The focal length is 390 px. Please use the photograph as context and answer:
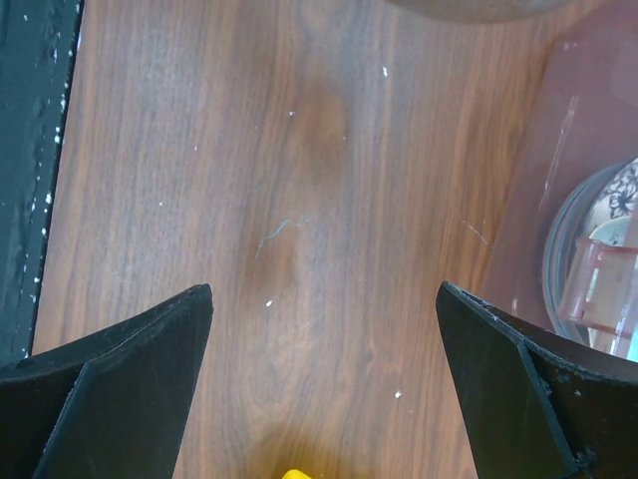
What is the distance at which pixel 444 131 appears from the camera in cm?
34.1

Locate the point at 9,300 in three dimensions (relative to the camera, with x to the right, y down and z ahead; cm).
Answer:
(-21.9, 3.8, 26.7)

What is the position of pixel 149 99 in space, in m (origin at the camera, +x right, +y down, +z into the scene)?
(-0.130, -0.107, 0.284)

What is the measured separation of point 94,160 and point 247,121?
0.113 meters

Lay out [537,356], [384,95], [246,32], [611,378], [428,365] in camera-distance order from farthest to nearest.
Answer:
[428,365]
[384,95]
[246,32]
[537,356]
[611,378]

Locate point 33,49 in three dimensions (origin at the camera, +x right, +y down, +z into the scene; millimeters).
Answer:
(-200, -133, 264)

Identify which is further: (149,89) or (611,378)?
(149,89)

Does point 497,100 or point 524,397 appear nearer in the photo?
point 524,397

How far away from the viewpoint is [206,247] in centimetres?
29.9

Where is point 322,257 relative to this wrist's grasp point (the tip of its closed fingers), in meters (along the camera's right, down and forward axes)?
(-0.002, -0.008, 0.171)

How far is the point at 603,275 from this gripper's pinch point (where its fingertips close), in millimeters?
157

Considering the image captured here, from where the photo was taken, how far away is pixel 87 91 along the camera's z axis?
27.4 cm

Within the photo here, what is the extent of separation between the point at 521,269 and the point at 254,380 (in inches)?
10.20

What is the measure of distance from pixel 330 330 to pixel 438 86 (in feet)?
0.749

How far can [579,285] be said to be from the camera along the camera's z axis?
0.204 meters

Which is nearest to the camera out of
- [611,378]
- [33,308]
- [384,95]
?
[611,378]

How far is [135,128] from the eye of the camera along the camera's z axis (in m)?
0.283

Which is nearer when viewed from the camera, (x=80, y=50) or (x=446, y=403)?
(x=80, y=50)

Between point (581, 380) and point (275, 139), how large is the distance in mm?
277

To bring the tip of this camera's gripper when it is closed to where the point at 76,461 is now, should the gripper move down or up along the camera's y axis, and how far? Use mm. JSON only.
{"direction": "down", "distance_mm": 22}

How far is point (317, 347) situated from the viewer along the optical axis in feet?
1.059

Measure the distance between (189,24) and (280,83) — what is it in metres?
0.077

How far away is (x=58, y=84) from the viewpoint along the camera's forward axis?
268 millimetres

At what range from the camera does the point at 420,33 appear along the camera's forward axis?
0.332 m

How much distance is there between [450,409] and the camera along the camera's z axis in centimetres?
35.5

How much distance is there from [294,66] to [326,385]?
260 millimetres

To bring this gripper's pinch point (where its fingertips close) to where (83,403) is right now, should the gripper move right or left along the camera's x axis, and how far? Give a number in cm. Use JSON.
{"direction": "left", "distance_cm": 4.4}
